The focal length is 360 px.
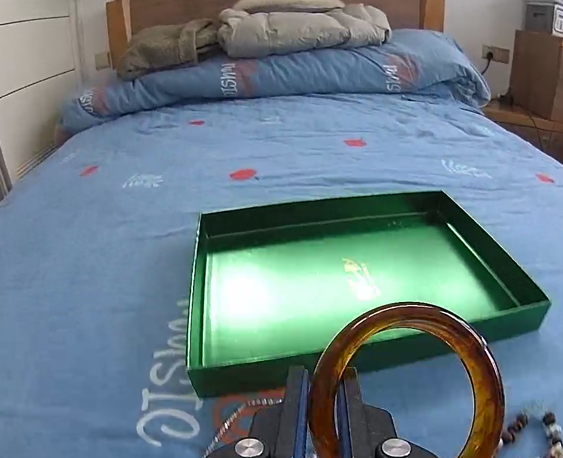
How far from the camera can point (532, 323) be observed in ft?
0.831

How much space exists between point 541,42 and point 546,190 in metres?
1.345

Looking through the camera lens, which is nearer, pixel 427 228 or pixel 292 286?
pixel 292 286

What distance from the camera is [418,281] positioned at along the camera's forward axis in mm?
333

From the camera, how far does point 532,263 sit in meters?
0.347

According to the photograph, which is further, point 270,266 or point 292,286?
point 270,266

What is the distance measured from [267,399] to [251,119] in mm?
788

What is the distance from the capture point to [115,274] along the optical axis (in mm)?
382

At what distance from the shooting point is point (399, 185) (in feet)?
1.728

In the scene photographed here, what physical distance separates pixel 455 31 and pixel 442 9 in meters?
0.168

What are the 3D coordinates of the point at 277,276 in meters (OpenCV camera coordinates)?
(-0.004, 0.046, 0.353)

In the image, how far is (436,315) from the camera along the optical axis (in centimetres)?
12.5

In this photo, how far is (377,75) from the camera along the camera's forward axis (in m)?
1.138

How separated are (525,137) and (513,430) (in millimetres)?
1604

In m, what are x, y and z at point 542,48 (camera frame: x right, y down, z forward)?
(1.196, -0.937, 1.252)

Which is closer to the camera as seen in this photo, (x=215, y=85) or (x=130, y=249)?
(x=130, y=249)

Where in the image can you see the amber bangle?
(482, 399)

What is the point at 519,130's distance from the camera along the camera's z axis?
1330 millimetres
